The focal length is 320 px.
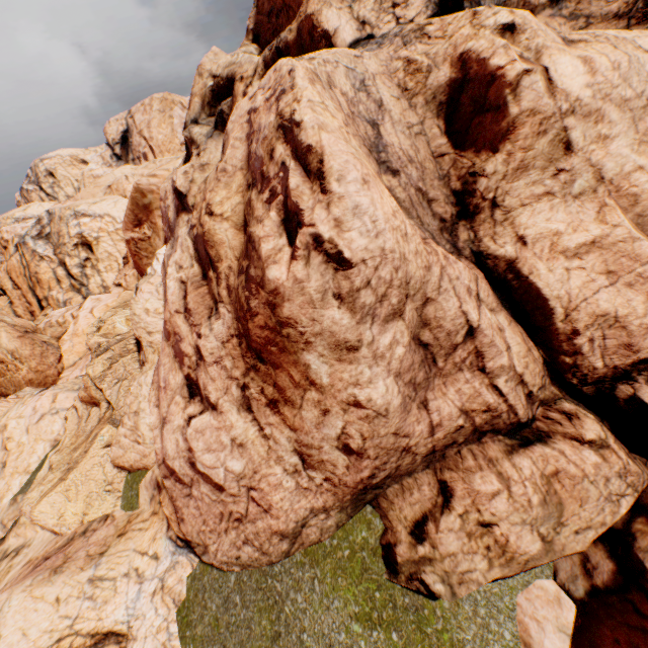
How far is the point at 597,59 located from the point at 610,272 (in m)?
2.42

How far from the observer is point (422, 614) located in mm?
3826

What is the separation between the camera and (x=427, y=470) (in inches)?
168

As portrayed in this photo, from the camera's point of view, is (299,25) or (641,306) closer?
(641,306)

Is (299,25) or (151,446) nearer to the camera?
(299,25)

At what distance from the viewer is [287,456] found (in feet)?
14.5

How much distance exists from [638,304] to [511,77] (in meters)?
2.93

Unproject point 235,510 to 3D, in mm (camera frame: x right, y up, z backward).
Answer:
(-1366, -2881, -4996)

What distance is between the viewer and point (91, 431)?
361 inches

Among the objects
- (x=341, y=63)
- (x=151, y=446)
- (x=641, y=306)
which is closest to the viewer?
(x=641, y=306)

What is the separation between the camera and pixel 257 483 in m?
4.64

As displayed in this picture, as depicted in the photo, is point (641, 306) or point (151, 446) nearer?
point (641, 306)

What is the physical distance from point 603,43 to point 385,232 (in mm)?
3591

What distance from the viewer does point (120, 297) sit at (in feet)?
34.5

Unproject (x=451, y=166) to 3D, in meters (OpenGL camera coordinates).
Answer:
(1.70, 2.10, -4.33)

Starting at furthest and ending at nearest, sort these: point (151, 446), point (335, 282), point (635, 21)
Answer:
point (151, 446), point (635, 21), point (335, 282)

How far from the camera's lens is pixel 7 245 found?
4509cm

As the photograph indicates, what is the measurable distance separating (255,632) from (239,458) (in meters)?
2.48

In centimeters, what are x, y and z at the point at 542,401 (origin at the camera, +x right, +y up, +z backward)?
(285, -101, -423)

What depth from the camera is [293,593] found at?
14.9ft

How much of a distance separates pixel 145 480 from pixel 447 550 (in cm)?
654

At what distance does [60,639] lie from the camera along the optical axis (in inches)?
204

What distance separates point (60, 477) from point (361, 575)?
864 cm
